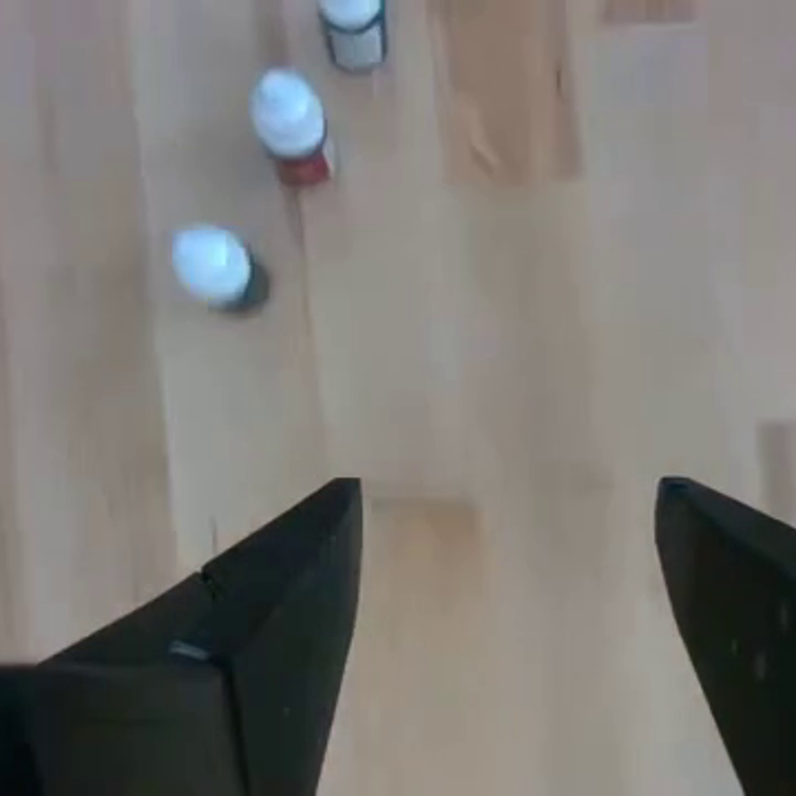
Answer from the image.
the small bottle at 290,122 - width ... 0.017 m
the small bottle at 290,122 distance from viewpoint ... 0.178 m
